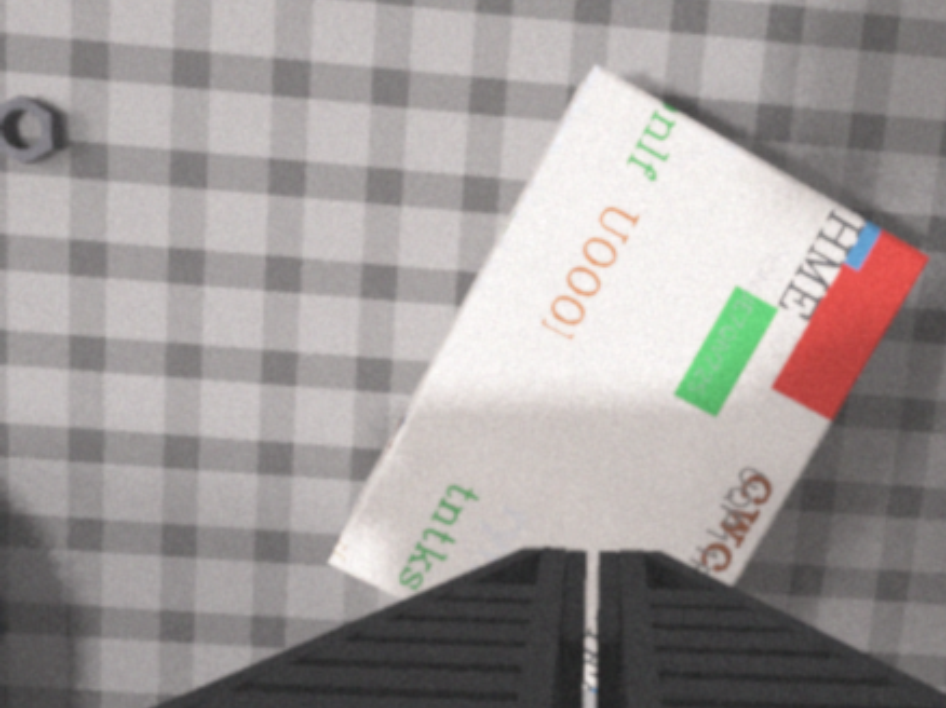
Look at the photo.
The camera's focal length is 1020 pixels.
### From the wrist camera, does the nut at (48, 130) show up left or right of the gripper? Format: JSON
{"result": "left"}

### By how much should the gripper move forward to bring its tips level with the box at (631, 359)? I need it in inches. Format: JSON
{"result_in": 2.4}

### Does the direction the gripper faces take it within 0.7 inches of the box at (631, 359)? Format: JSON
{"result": true}

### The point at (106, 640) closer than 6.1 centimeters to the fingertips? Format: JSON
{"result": false}

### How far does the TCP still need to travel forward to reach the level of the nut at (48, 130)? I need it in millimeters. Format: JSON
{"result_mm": 86}

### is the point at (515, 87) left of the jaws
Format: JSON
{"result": true}

